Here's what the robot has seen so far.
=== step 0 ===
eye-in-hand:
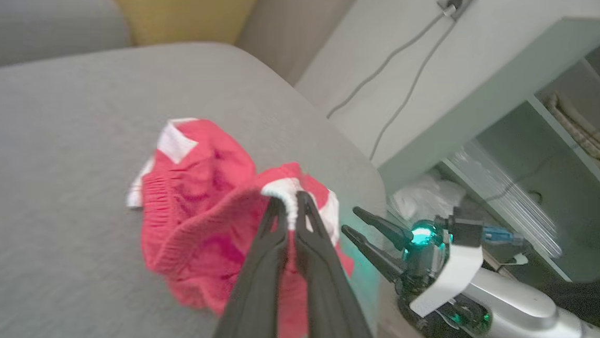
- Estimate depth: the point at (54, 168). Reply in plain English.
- The point at (54, 168) appears at a camera distance of 0.190 metres.
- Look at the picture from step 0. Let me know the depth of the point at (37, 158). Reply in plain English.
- The point at (37, 158) has a depth from the camera of 0.187 metres.
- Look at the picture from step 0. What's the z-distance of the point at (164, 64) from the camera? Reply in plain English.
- The point at (164, 64) sits 0.382 metres from the camera.
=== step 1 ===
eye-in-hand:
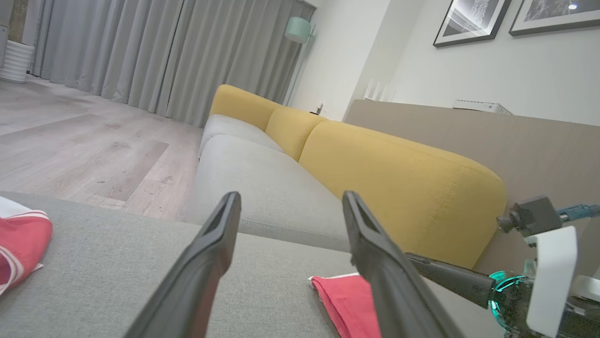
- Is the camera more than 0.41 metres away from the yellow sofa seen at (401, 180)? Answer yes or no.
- yes
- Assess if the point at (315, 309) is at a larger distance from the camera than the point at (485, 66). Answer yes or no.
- no
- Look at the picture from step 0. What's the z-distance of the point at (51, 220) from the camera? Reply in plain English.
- The point at (51, 220) is at a depth of 0.166 metres.
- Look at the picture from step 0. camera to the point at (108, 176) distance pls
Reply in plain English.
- The range from the camera to the point at (108, 176) is 0.212 metres.
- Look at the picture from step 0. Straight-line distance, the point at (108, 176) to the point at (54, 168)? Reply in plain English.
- The segment joining the point at (108, 176) and the point at (54, 168) has a length of 0.037 metres.
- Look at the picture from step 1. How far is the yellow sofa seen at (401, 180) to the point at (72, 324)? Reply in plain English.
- The point at (72, 324) lies at a distance from the yellow sofa seen at (401, 180) of about 0.894 metres.
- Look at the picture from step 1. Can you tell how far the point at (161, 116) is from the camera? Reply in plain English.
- Seen from the camera, the point at (161, 116) lies at a depth of 3.316 metres.
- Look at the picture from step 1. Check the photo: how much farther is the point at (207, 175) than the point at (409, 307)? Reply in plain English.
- The distance from the camera to the point at (207, 175) exceeds that to the point at (409, 307) by 0.829 metres.
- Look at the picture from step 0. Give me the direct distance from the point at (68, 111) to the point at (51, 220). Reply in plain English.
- Measured in 3D, the distance from the point at (68, 111) to the point at (51, 220) is 0.121 metres.
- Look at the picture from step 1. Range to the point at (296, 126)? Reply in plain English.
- The distance between the lens and the point at (296, 126) is 1.991 metres.
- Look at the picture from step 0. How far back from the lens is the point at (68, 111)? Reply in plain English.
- The distance from the camera to the point at (68, 111) is 0.231 metres.
